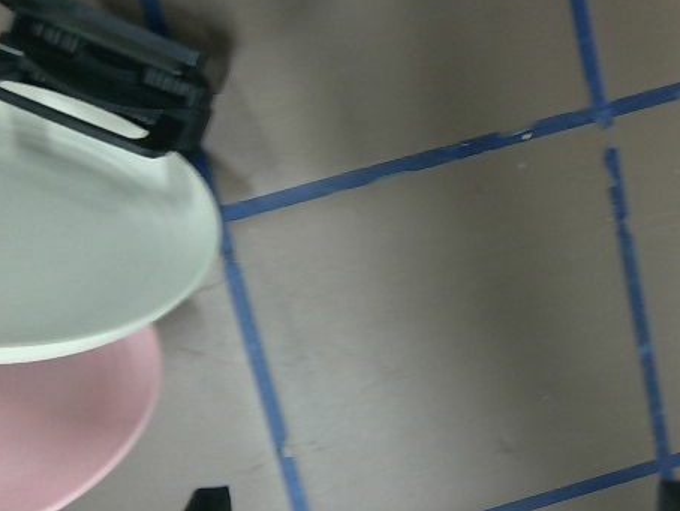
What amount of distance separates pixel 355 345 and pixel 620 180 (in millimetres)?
195

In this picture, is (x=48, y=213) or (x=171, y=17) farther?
(x=171, y=17)

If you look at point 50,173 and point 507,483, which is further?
point 507,483

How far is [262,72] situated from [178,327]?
0.161 metres

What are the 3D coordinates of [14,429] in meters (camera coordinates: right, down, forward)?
(-0.152, 0.082, 0.336)

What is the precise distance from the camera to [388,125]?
1.356ft

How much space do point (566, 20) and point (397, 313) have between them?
0.205 metres

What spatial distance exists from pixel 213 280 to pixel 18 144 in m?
0.129

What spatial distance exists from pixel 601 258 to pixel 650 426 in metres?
0.123

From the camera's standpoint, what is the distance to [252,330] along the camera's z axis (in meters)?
0.434

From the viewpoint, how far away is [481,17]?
403 millimetres

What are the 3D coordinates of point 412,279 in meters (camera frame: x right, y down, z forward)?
(0.045, 0.015, 0.431)

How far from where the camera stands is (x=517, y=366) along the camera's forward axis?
44.4 centimetres

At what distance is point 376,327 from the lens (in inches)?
17.17

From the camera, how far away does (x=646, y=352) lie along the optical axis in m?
0.445

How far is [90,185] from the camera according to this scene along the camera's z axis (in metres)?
0.376

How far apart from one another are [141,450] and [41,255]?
0.176 meters

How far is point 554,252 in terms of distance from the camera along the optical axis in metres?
0.431

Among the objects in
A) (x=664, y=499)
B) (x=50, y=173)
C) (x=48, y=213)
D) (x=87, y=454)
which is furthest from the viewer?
(x=50, y=173)

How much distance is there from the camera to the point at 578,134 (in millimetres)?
418

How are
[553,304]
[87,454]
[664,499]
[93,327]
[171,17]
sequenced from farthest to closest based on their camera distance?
1. [553,304]
2. [171,17]
3. [87,454]
4. [93,327]
5. [664,499]

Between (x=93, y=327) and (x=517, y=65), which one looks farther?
(x=517, y=65)

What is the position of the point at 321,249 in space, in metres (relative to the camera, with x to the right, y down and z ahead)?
(-0.011, -0.004, 0.426)
